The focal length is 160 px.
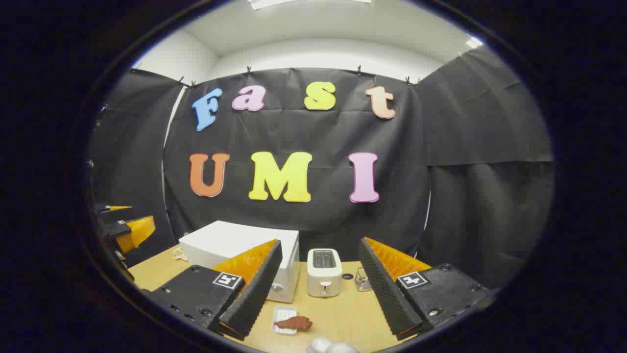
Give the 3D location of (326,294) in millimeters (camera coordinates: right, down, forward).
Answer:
(38, 476, 425)

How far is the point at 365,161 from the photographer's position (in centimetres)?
84.4

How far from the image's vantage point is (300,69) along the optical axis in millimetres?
832

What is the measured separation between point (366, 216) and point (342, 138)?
52.4 cm

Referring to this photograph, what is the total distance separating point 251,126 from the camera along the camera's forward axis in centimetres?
83.6

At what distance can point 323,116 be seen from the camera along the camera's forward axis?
849 millimetres

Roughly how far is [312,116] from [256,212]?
711 millimetres

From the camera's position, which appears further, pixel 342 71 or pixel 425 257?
pixel 342 71

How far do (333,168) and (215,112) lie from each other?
91.5cm

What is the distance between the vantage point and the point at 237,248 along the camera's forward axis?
0.428 meters

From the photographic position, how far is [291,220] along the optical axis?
2.788 feet

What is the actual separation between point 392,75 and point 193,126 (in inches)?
60.62

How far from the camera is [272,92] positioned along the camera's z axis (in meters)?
0.839

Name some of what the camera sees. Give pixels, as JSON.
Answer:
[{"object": "small white tray", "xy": [284, 319]}]

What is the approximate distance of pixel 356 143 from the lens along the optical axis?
85.5 cm

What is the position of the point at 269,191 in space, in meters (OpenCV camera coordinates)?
(-0.269, 0.075, 0.864)
